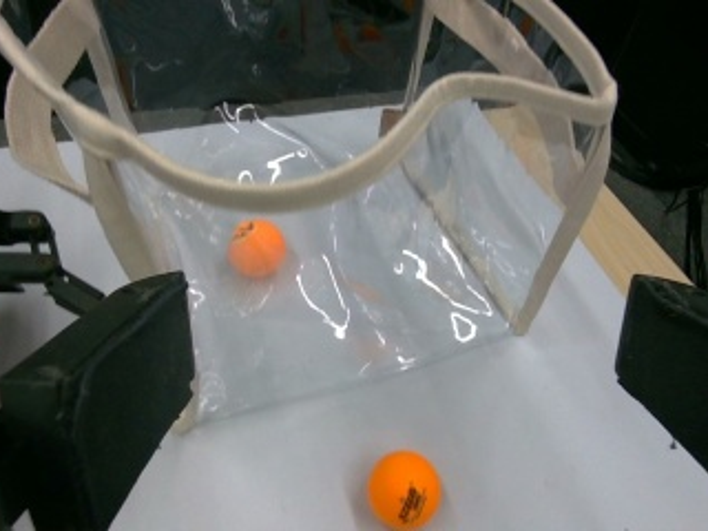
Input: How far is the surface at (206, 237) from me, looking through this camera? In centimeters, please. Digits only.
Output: 37.3
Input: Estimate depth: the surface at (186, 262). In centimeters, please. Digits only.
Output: 35.8
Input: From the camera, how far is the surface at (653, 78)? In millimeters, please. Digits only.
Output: 1299
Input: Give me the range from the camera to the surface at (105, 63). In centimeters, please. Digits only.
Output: 28.1
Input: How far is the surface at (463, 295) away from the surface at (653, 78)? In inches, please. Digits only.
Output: 51.4
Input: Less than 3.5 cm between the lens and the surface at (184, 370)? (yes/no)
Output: no
